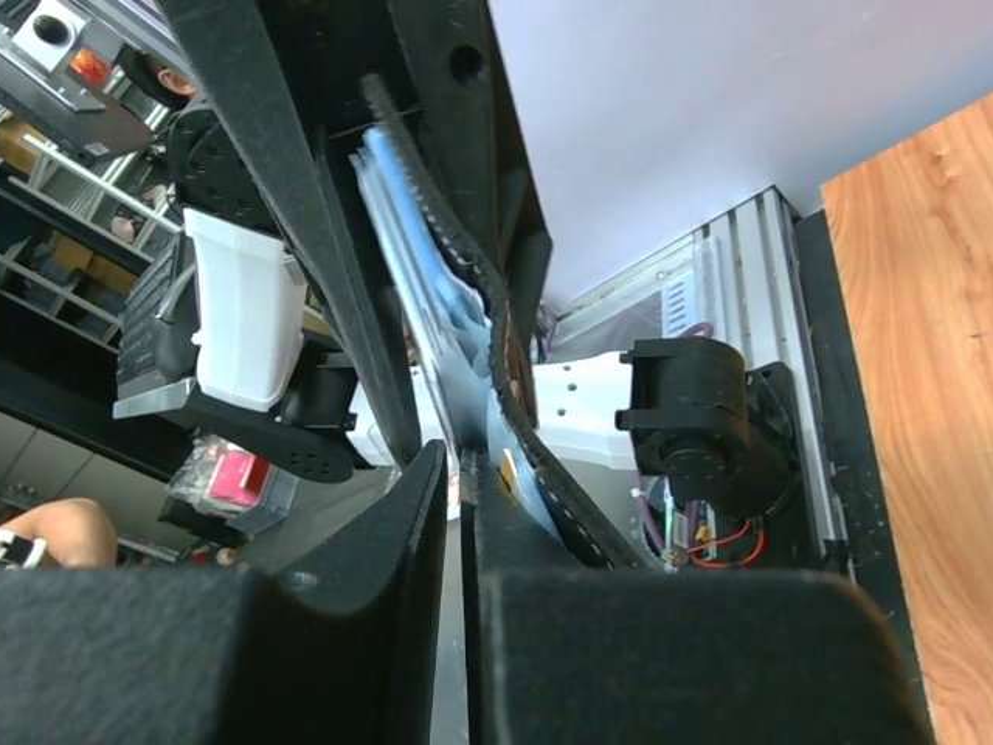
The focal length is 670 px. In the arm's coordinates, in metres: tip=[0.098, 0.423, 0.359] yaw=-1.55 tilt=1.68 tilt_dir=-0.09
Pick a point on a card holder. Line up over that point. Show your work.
Card holder: at (446, 297)
Spot straight below the gripper: (457, 456)
Error right in the image ≈ 0.021 m
Error up in the image ≈ 0.016 m
Image right, in the arm's axes = (cos(yaw), sin(yaw)) = (cos(-1.55), sin(-1.55)) = (0.021, -1.000)
Image up, in the arm's axes = (-sin(yaw), cos(yaw)) = (1.000, 0.021)
Move = error right * image right + error up * image up = 0.021 * (0.021, -1.000) + 0.016 * (1.000, 0.021) = (0.016, -0.021) m
Target = tip + move = (0.098, 0.423) + (0.016, -0.021) = (0.114, 0.402) m
Length of the move = sqrt(0.016^2 + (-0.021)^2) = 0.026 m
Lined up already (within 0.02 m)? 0.026 >= 0.02, so no
